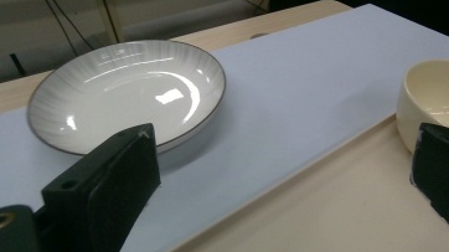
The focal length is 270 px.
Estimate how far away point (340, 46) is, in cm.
40.3
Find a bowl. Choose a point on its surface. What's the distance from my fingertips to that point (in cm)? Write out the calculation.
Where the fingertips would meet: pixel (281, 131), depth: about 11.2 cm
Bowl: pixel (139, 82), depth: about 30.6 cm
Ahead = object depth - fingertip depth = 30.6 - 11.2 = 19.4 cm
Right of the fingertips: about -14.3 cm
Down from the fingertips: about -4.4 cm
Total distance = sqrt(ahead^2 + right^2 + down^2) = sqrt(19.4^2 + (-14.3)^2 + (-4.4)^2) = 24.5 cm
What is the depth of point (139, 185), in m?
0.078
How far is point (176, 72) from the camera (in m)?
0.315
